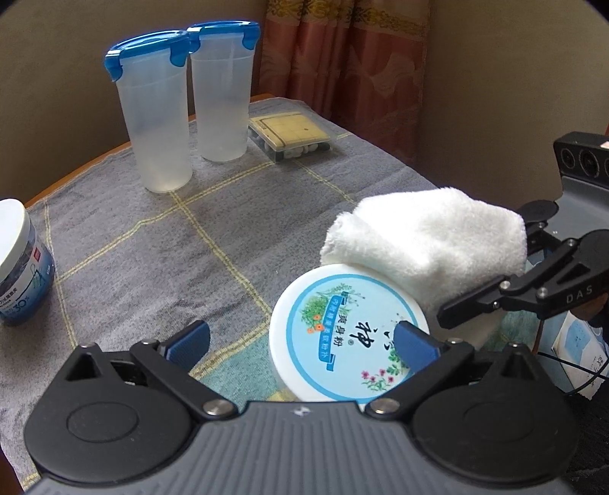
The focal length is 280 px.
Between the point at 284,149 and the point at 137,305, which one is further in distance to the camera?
the point at 284,149

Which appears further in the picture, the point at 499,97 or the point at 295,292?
the point at 499,97

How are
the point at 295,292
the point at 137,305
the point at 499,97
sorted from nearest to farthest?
the point at 295,292, the point at 137,305, the point at 499,97

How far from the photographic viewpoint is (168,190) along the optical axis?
11.08 inches

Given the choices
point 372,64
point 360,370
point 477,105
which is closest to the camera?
point 360,370

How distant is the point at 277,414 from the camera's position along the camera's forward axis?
0.178 ft

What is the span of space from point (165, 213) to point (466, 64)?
1.075 metres

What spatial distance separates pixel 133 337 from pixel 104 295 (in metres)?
0.054

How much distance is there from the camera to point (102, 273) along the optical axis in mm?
213

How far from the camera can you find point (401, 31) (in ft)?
1.999

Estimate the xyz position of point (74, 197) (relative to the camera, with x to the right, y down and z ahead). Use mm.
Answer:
(-279, -73, 261)

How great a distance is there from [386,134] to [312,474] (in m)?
0.964

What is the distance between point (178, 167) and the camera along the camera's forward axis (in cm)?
27.2

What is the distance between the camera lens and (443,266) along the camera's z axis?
0.527ft

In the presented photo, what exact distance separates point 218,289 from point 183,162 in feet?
0.493

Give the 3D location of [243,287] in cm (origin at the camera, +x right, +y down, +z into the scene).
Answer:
(-4.6, 2.5, 22.4)

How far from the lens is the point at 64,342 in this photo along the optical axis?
168 mm

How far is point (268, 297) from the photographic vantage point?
223mm

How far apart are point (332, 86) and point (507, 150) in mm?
690

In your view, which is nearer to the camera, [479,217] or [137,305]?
[479,217]

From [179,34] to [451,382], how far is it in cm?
29.1

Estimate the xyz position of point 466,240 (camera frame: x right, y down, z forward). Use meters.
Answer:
(0.107, -0.011, 0.161)

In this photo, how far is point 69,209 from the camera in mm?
249
